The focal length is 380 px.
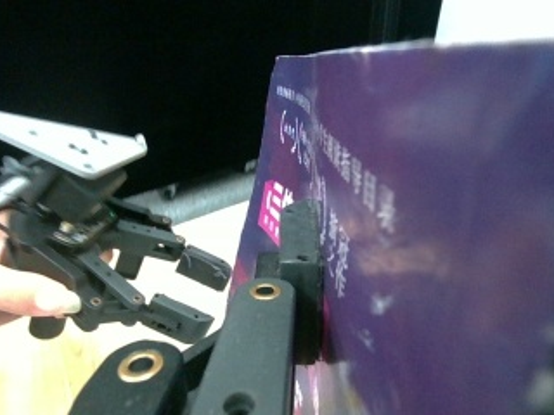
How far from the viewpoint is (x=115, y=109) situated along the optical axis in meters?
1.24

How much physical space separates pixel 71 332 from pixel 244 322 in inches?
14.23

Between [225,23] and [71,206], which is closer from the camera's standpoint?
[71,206]

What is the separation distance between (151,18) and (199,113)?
36.1 centimetres

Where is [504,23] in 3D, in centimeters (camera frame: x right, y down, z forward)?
(80.3, -65.0, 128.4)

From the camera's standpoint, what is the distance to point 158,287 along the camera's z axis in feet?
1.34

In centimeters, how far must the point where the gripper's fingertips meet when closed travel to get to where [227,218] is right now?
40.3

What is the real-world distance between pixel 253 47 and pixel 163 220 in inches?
49.15

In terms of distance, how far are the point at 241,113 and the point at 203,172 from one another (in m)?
0.29

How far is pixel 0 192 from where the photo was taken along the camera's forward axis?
219 mm

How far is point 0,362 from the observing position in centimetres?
33.9

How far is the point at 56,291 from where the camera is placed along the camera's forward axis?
21.9 centimetres

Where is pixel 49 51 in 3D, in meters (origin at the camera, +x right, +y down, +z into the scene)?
(-0.631, -0.436, 1.062)

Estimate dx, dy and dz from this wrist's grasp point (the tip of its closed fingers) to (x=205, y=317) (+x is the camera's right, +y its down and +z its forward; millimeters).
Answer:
(-58, 63, 126)

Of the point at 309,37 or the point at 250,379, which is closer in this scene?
the point at 250,379

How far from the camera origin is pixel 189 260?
0.29 meters

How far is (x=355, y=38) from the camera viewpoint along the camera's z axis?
1.48 metres

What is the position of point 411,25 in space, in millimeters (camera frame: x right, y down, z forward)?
(493, -670, 1352)

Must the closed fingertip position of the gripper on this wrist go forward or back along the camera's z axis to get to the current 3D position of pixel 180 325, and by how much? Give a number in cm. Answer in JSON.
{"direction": "forward", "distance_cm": 12.3}

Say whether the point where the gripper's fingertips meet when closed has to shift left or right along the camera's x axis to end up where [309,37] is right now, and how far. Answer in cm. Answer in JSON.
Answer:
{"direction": "right", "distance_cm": 11.6}

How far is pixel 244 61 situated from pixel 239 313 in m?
1.46

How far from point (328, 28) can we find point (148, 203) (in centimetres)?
103.4

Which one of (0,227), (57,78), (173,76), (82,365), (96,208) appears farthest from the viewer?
(173,76)

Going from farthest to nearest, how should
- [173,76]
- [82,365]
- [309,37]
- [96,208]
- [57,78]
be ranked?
1. [309,37]
2. [173,76]
3. [57,78]
4. [82,365]
5. [96,208]

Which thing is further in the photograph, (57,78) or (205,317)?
(57,78)

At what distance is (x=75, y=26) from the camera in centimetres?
106.4

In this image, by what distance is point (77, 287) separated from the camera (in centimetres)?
22.1
